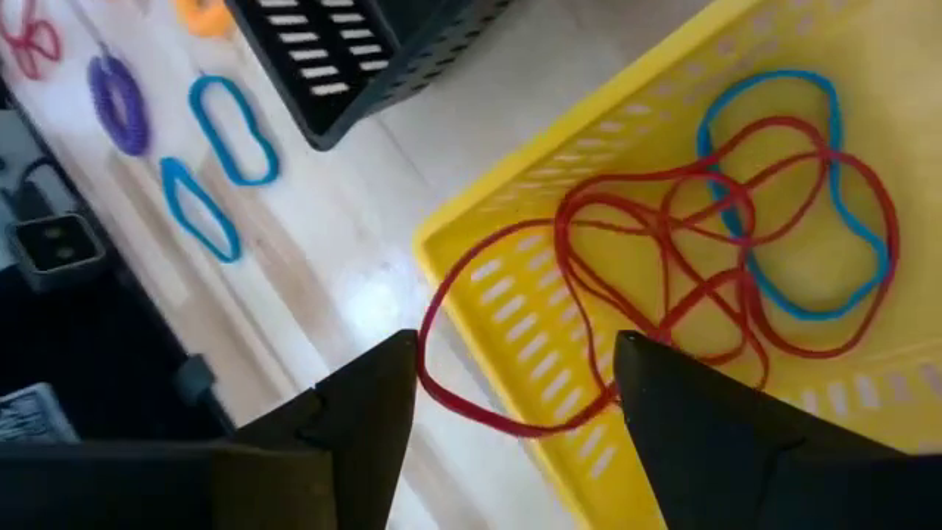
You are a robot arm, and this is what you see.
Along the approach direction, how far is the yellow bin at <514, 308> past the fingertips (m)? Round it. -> Approximately 0.04m
